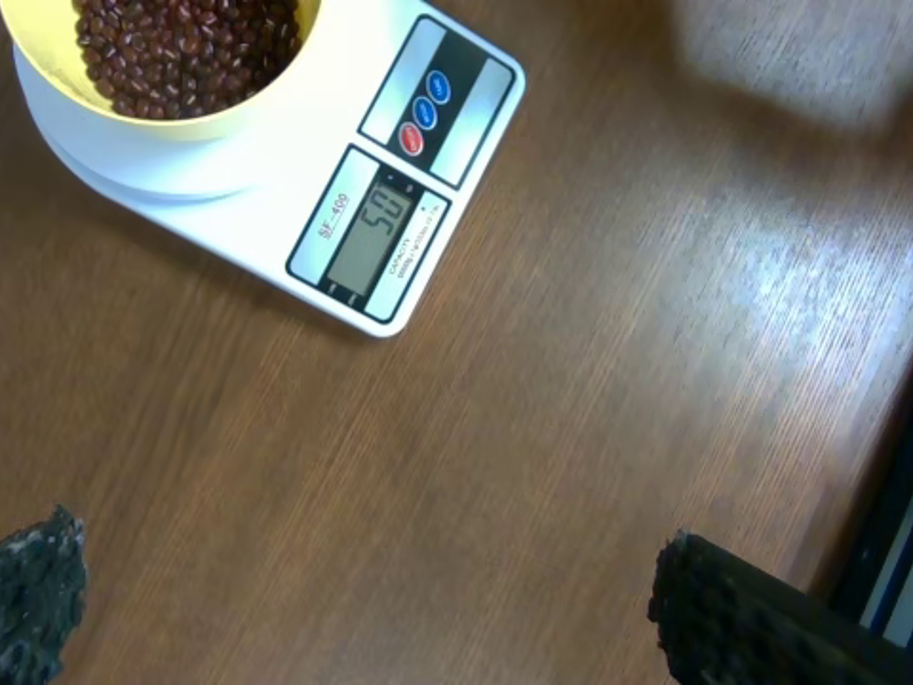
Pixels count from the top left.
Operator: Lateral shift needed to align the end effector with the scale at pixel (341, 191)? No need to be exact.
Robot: Just about 2 cm to the left.
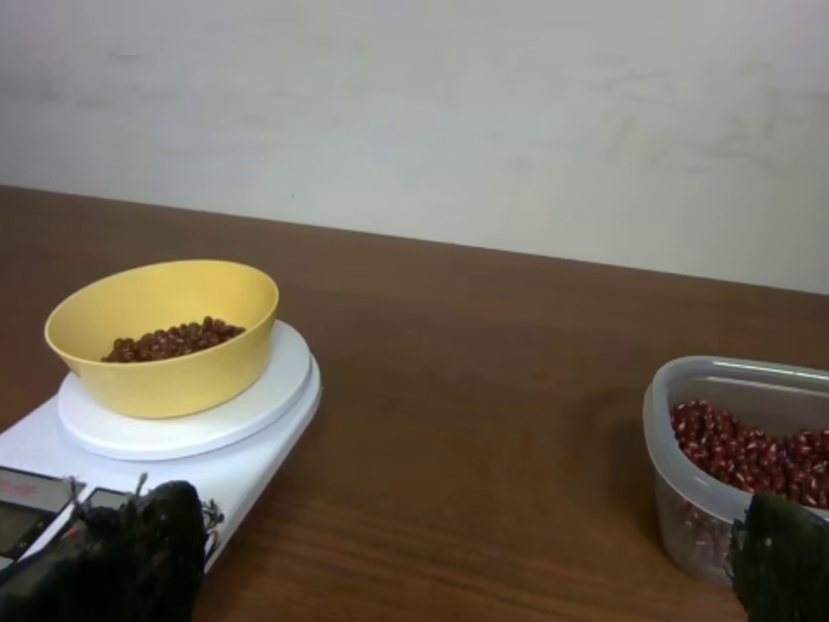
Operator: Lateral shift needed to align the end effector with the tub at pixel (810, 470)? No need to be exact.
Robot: Just about 18 cm to the right.
